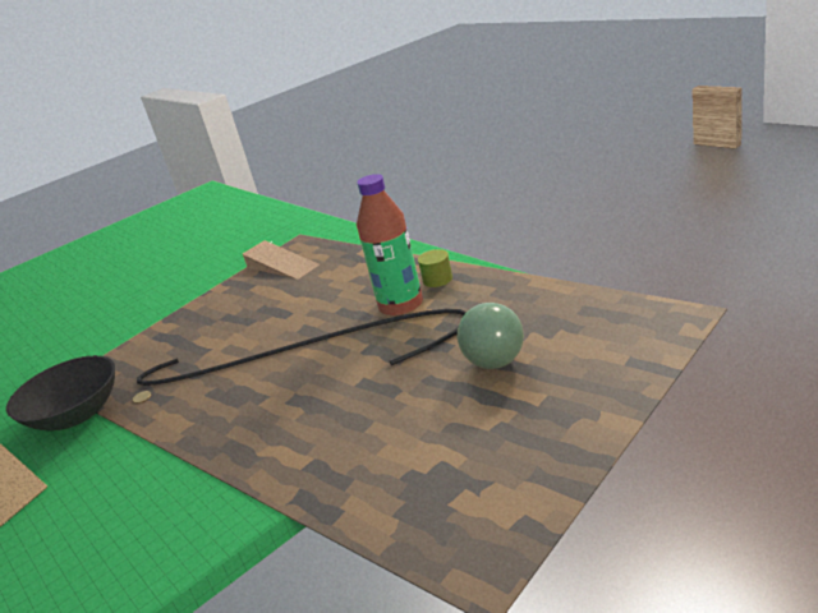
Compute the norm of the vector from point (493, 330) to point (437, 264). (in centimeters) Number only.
22
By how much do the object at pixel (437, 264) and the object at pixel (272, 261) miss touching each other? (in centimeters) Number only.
18
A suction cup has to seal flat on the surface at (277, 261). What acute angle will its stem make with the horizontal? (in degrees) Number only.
79
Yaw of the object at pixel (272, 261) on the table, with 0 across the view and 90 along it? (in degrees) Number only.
39
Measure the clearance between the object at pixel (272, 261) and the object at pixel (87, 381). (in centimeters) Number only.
27
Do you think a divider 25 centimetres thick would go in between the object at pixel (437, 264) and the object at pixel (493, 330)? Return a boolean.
False
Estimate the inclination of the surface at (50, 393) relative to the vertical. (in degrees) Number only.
41
